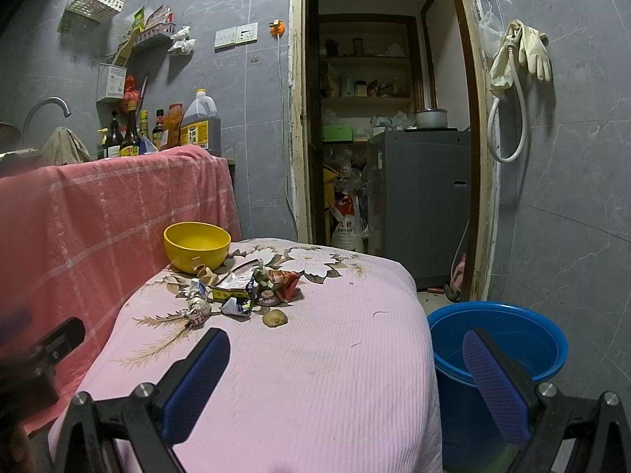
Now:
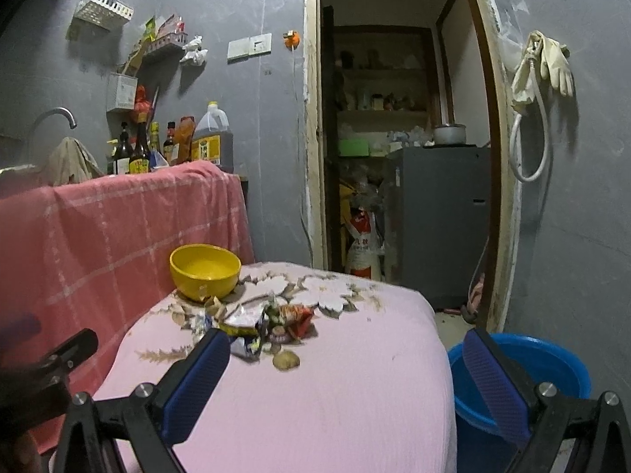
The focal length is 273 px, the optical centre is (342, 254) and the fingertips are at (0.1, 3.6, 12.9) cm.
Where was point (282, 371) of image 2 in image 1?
[271, 327]
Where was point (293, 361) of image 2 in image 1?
[281, 318]
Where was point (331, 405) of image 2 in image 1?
[317, 355]
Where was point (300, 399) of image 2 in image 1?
[288, 350]
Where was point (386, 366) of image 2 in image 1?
[367, 323]
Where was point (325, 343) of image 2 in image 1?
[311, 304]
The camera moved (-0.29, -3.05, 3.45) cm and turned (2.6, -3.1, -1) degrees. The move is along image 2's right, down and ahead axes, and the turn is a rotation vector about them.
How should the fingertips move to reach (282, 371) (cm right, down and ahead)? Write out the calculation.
Same point in image 1: (271, 327)
Lens distortion: too large to triangulate
Estimated depth ≈ 29.2 cm
Right of the camera ≈ -7.0 cm
Down from the camera ≈ 13.6 cm
From the fingertips = (right, down, depth) − fingertips = (-7.0, 13.6, 29.2) − (0.1, 3.6, 12.9) = (-7.1, 10.0, 16.3) cm
If I closed now, would that point be between the fingertips? no
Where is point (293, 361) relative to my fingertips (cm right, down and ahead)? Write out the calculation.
Same point in image 1: (281, 318)
Lens distortion: too large to triangulate
Estimated depth ≈ 30.9 cm
Right of the camera ≈ -6.0 cm
Down from the camera ≈ 12.9 cm
From the fingertips = (right, down, depth) − fingertips = (-6.0, 12.9, 30.9) − (0.1, 3.6, 12.9) = (-6.1, 9.3, 18.0) cm
If I closed now, would that point be between the fingertips? no
